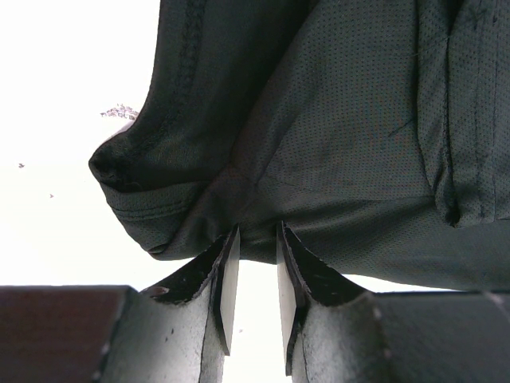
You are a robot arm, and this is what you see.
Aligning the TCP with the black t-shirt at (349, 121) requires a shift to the right.
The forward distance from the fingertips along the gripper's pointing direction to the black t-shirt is 1.5 cm.
